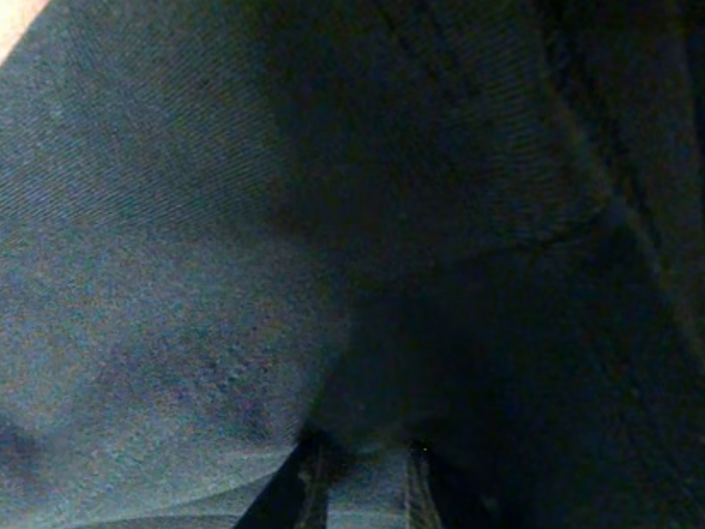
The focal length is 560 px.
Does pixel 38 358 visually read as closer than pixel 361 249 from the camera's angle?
No

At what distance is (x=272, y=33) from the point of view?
2.99 inches

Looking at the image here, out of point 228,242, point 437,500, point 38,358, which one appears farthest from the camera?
point 38,358

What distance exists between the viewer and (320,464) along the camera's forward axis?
8.6cm

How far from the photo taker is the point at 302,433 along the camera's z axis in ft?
0.320

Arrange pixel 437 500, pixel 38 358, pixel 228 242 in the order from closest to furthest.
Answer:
pixel 437 500 → pixel 228 242 → pixel 38 358

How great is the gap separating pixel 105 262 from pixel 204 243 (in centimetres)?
2.2

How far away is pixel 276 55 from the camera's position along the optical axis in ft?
0.252

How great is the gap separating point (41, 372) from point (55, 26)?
2.72 inches

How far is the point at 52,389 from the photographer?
0.118m

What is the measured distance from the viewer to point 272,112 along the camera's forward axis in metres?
0.080

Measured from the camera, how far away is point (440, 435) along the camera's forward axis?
91mm

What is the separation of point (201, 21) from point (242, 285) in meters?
0.040

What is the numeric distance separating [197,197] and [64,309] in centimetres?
4.1

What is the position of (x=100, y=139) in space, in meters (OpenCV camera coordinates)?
(-0.041, -0.020, 0.092)

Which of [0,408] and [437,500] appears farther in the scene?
[0,408]

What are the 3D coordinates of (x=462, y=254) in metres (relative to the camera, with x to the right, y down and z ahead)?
(0.016, -0.002, 0.082)

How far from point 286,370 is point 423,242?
0.033 metres

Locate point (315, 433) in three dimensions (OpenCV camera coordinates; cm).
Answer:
(-0.6, 3.0, 9.7)

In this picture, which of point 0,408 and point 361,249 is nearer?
point 361,249

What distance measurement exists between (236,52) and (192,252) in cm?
3.3

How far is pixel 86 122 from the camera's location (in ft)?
0.300

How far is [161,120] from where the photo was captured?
0.087 m
